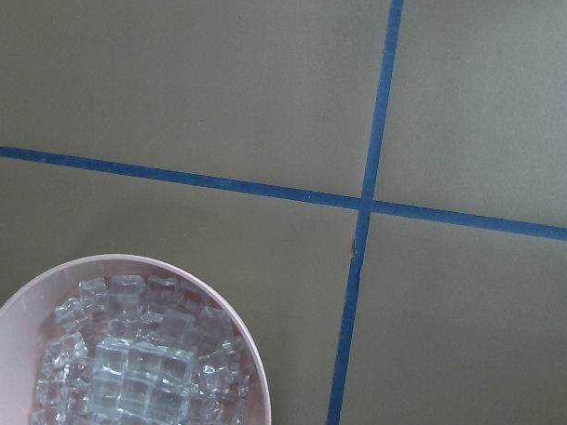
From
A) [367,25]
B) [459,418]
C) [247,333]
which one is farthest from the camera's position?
[367,25]

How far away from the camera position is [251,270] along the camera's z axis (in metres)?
0.36

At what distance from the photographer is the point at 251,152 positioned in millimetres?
372

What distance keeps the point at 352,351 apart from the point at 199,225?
165mm

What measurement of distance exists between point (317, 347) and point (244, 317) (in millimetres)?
65

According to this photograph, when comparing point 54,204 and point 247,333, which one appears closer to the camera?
point 247,333

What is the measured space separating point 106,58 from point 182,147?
0.11 metres

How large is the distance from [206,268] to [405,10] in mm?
279

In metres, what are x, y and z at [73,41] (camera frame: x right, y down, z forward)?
(-0.193, -0.158, 0.395)

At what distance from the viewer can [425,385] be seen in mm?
346

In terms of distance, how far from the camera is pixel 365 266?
356mm

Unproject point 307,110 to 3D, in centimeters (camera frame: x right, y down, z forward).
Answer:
(2.1, -8.8, 37.0)

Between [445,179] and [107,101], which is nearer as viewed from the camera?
[445,179]

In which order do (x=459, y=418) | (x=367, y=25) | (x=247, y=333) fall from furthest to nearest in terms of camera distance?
1. (x=367, y=25)
2. (x=459, y=418)
3. (x=247, y=333)

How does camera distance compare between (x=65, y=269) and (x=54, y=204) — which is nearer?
(x=65, y=269)

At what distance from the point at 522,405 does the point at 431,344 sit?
3.29 inches

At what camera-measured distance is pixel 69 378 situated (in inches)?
12.64

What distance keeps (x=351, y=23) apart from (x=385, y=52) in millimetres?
39

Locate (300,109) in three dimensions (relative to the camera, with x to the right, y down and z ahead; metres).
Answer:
(0.014, -0.089, 0.371)

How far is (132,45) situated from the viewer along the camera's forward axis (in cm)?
38.9

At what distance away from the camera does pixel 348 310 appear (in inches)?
13.97

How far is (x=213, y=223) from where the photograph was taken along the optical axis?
14.56 inches

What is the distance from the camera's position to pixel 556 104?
0.35 metres
